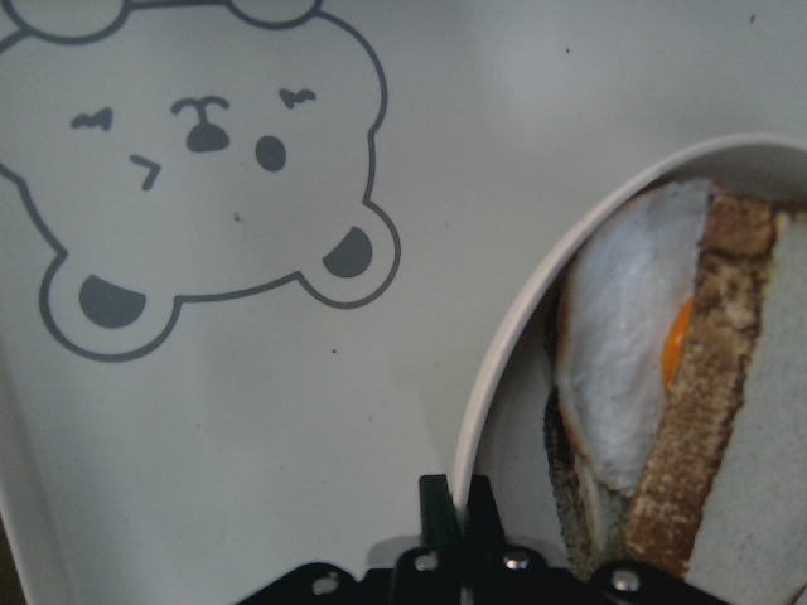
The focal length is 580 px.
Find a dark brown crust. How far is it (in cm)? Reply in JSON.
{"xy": [704, 393], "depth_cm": 15.7}
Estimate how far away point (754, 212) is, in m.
0.157
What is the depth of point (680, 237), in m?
0.158
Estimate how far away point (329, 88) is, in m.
0.185
